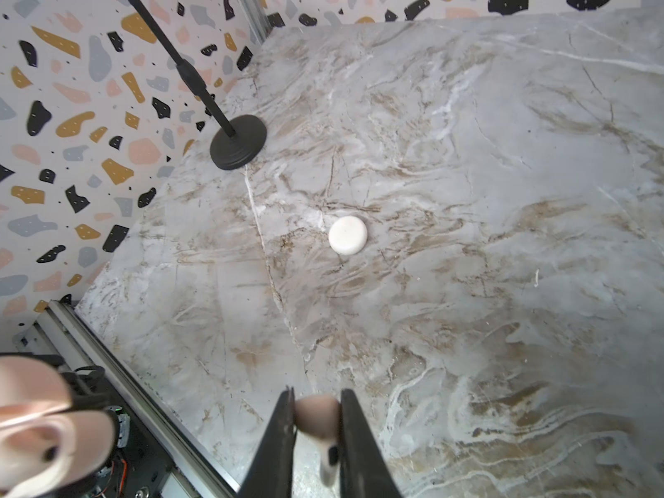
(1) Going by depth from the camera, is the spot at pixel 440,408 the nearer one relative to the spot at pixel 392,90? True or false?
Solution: true
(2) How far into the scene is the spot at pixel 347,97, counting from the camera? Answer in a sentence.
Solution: The camera sees the spot at pixel 347,97 at a depth of 48.4 centimeters.
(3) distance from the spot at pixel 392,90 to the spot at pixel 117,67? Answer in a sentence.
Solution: The Euclidean distance from the spot at pixel 392,90 to the spot at pixel 117,67 measures 49.5 centimeters.
